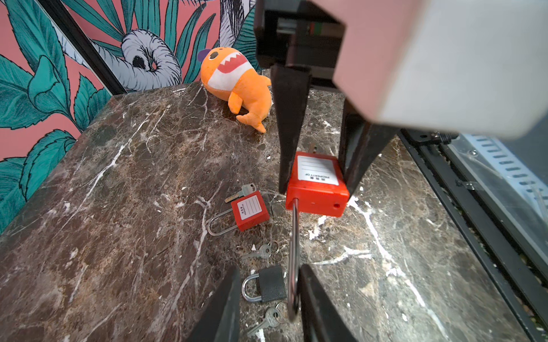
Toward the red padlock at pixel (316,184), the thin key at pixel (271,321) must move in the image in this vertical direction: up.
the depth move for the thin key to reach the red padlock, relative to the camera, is closer
